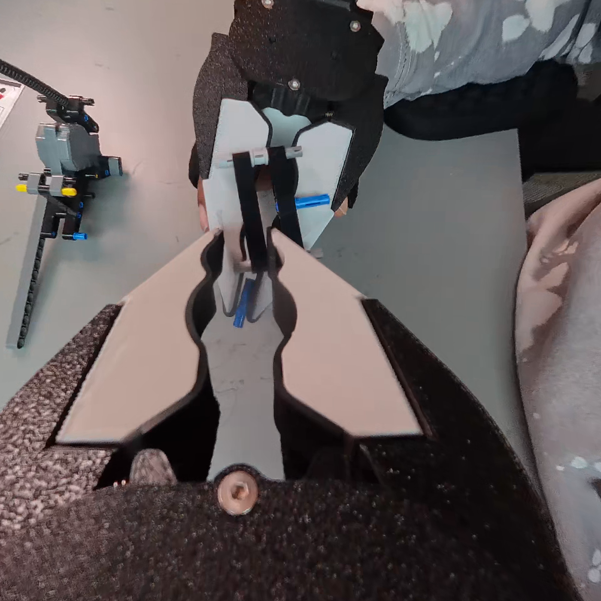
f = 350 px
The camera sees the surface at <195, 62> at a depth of 0.296 m.
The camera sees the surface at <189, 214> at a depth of 0.262 m.
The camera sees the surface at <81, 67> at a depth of 0.279 m.
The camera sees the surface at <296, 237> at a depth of 0.151 m.
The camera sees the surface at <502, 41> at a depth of 0.254 m.
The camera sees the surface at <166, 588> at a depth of 0.044 m.
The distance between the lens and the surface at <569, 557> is 0.240 m.
